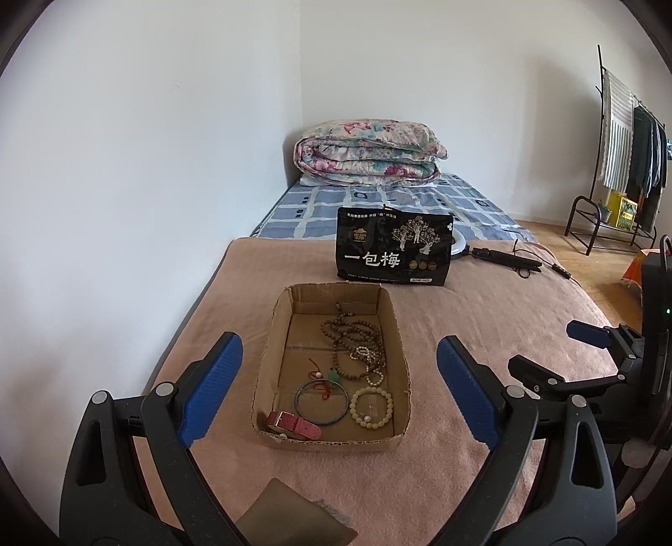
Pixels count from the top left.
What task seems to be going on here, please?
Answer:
A robot seems to be getting ready to handle the jewelry in the box or the items around it.
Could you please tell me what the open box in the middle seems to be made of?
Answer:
Brown cardboard
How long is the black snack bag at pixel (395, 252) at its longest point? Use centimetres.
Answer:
approx. 23.9 centimetres
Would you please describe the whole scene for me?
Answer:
A bedroom with white walls has a bed with a pink-brown cover in front, a blue patterned sheet behind it and a folded floral quilt at the far end. An open box of beads and bracelets sits on the bed near a black package, with black and blue gripper parts on either side. Clothes hang on a black rack at the right.
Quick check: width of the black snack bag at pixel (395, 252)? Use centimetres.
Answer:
approx. 15.1 centimetres
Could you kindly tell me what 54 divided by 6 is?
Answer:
54 divided by 6 is 9.
